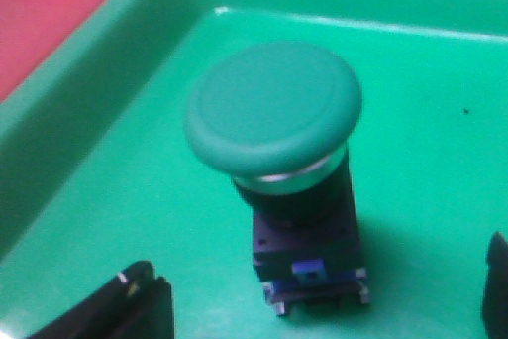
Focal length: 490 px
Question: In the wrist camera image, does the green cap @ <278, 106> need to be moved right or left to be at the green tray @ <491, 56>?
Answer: Right.

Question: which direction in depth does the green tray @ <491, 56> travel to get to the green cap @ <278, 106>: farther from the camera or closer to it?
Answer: Closer.

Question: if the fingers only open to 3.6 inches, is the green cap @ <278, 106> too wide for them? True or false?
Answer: False.

